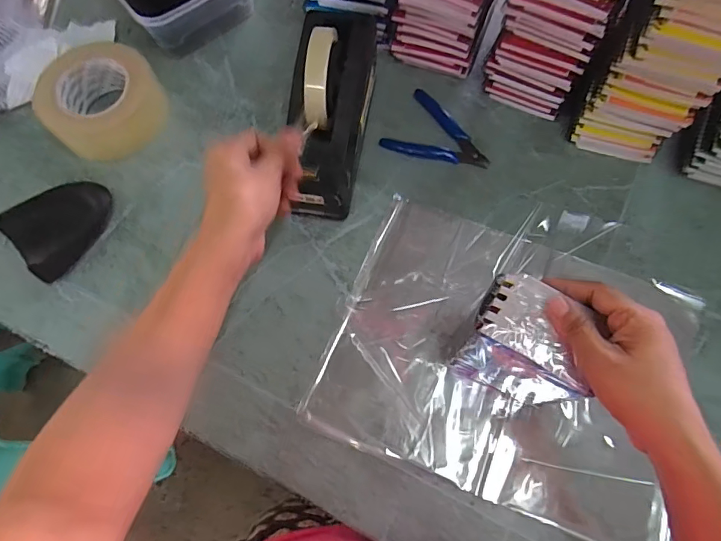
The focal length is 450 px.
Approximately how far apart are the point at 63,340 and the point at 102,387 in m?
0.234

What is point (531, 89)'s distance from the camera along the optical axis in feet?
1.717

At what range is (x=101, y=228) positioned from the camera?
0.509m

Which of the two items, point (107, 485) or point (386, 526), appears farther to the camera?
point (386, 526)

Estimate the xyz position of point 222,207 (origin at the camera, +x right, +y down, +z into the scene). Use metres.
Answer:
(-0.097, -0.044, 0.317)

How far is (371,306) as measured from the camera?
18.16 inches

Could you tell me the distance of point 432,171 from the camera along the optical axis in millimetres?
517

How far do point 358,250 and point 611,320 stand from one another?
0.852ft

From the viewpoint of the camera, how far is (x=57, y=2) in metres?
0.637

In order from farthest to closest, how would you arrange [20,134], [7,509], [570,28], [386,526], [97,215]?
1. [20,134]
2. [97,215]
3. [570,28]
4. [386,526]
5. [7,509]

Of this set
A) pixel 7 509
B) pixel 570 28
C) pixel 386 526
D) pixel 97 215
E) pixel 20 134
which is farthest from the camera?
pixel 20 134

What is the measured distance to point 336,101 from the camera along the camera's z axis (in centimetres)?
45.7

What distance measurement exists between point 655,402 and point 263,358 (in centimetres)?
32.9

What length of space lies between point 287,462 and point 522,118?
1.521 feet

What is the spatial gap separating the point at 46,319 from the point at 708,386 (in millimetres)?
668

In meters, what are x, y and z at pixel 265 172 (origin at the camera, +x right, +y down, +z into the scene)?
(-0.070, -0.072, 0.335)

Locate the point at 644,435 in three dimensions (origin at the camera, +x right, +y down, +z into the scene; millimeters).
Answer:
(171, 99, 272)

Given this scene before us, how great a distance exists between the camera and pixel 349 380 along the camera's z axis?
0.443 metres

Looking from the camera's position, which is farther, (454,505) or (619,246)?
(619,246)

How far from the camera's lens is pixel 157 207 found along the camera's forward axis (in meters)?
0.520

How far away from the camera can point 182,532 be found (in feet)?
3.981

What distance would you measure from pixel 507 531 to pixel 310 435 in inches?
7.50
